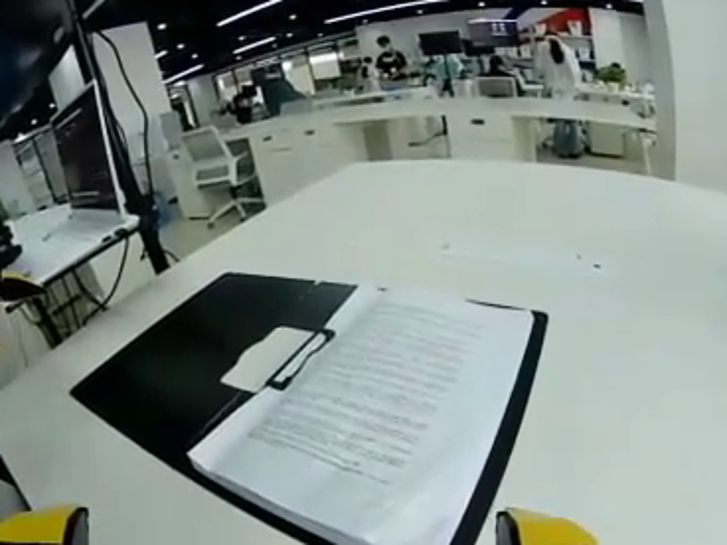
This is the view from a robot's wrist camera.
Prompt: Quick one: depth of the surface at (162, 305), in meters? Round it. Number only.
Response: 0.59

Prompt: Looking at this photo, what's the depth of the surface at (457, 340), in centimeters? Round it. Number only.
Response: 40

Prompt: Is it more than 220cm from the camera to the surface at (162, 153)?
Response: Yes

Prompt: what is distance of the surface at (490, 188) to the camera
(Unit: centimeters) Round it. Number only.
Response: 86

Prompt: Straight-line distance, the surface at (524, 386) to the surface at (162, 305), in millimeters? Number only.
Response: 519

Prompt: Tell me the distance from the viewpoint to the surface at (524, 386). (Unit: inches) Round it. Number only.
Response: 13

